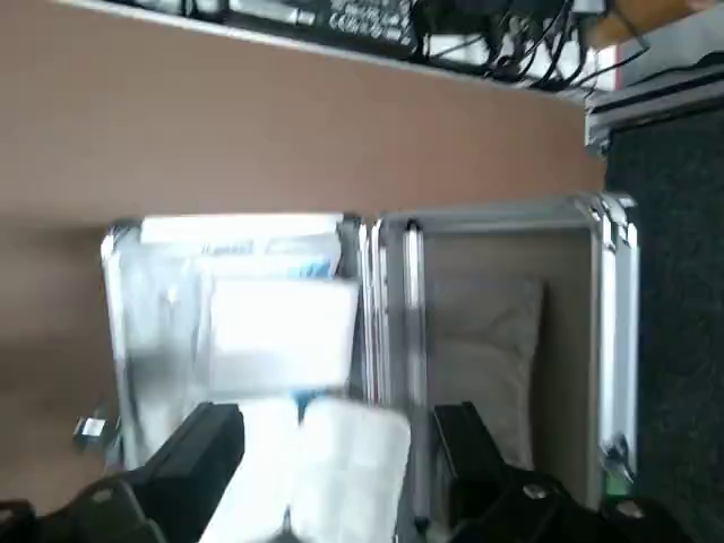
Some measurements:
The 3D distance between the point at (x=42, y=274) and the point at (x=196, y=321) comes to 5 in.
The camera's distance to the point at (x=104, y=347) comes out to 13 in.
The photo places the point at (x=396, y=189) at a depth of 18 in.
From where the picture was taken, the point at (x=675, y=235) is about 24 in away.
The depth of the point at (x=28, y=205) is 12 in.
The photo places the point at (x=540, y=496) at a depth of 4 in.
